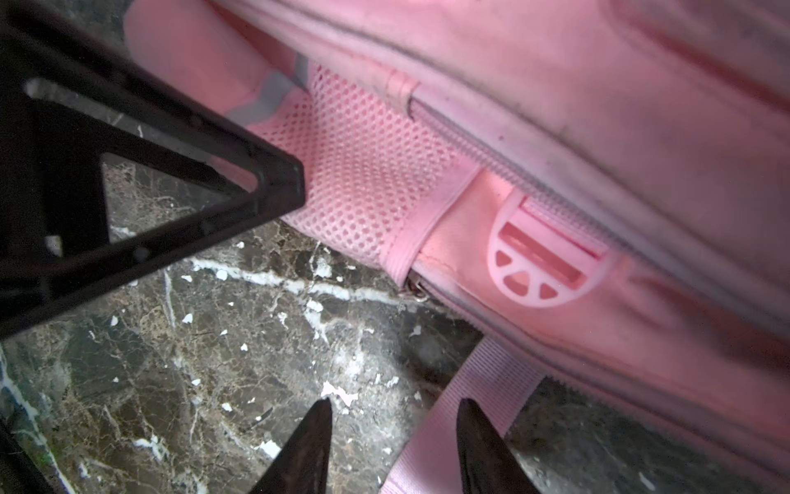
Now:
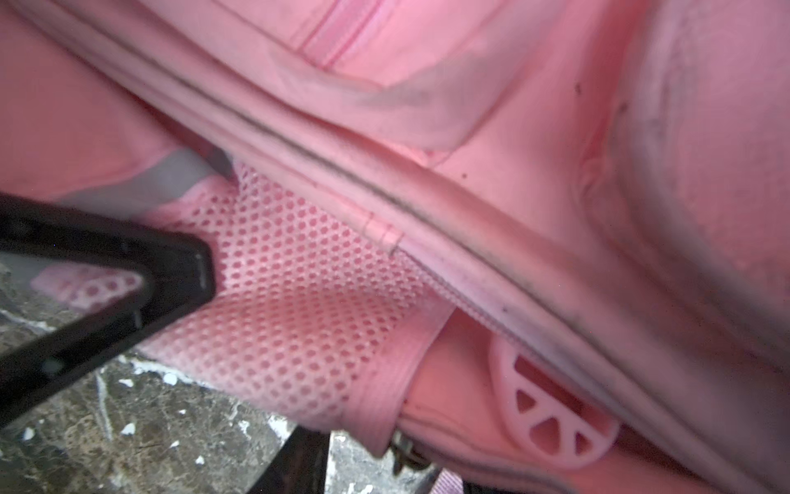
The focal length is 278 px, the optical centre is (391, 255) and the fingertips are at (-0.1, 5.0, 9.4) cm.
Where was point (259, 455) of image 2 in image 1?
[295, 345]
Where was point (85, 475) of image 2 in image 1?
[154, 356]
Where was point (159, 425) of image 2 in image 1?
[212, 315]
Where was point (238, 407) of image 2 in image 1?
[278, 300]
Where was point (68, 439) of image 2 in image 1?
[142, 326]
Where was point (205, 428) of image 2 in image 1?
[249, 319]
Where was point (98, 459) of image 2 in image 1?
[164, 343]
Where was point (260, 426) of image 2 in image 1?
[296, 318]
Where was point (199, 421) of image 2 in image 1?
[245, 312]
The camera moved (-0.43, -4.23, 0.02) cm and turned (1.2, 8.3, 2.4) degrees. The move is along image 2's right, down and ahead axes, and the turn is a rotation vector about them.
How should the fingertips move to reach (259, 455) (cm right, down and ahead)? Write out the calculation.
Same point in image 1: (295, 345)
Lens distortion: small
Without the rotation = (295, 345) rotated by (-1.2, -8.3, -2.4) degrees = (251, 363)
Parallax in y = 363 - 455 = -92 px
Pixels from centre = 363 - 255 = 108 px
Depth = (focal length · move down - pixels from centre · move ahead) / parallax = (278 · (-4.23) - 108 · 0.02) / (-92) = (-1175.94 - 2.16) / (-92) = -1178.1 / (-92) = 12.8 cm
Right of the camera ≈ -6.1 cm
Down from the camera ≈ 8.6 cm
Offset = (right, down, depth) - fingertips = (-6.1, 8.6, 12.8) - (-0.1, 5.0, 9.4) = (-6.0, 3.6, 3.4) cm
Is that point where the fingertips would close? no
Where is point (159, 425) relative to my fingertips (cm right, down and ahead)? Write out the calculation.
Same point in image 1: (212, 315)
Lens distortion: small
Without the rotation = (212, 315) rotated by (-1.2, -8.3, -2.4) degrees = (151, 338)
Parallax in y = 338 - 425 = -87 px
Pixels from centre = 338 - 255 = 83 px
Depth = (focal length · move down - pixels from centre · move ahead) / parallax = (278 · (-4.23) - 83 · 0.02) / (-87) = (-1175.94 - 1.66) / (-87) = -1177.6 / (-87) = 13.5 cm
Right of the camera ≈ -11.4 cm
Down from the camera ≈ 7.7 cm
Offset = (right, down, depth) - fingertips = (-11.4, 7.7, 13.5) - (-0.1, 5.0, 9.4) = (-11.3, 2.7, 4.1) cm
Is that point where the fingertips would close? no
